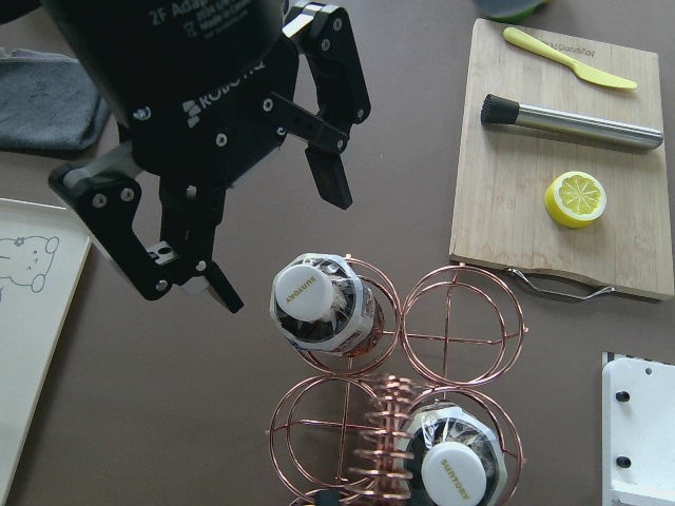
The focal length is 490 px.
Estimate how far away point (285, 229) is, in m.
0.52
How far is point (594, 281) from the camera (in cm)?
51.4
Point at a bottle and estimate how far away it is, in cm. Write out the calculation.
Position in the image: (324, 310)
Edge pixels: (289, 340), (360, 280)
Apparent size = sqrt((360 - 289)**2 + (340 - 280)**2) = 93 px
Physical size ~ 6.0 cm
Depth = focal length * physical size / apparent size = 490 * 6.0 / 93 = 31.6 cm
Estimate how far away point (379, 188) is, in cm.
54.8
